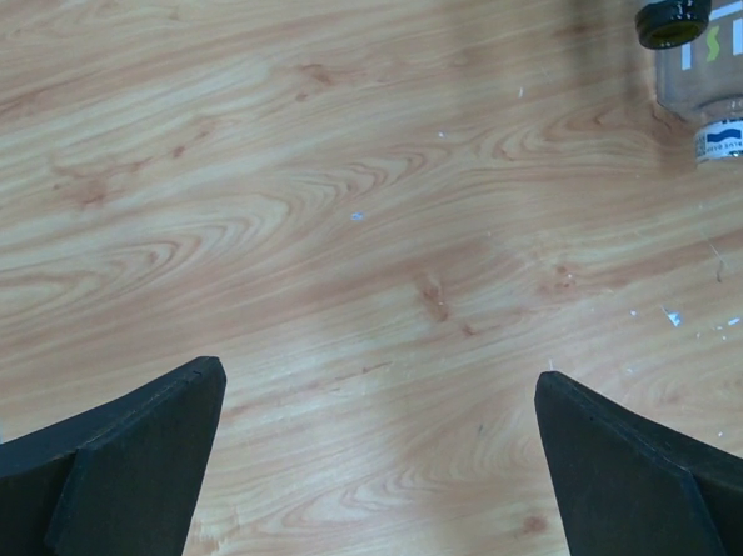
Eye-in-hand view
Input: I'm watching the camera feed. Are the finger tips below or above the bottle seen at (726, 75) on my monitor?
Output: below
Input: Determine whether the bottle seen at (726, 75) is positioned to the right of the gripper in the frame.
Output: yes
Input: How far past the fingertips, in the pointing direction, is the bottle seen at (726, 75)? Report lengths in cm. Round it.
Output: 20 cm
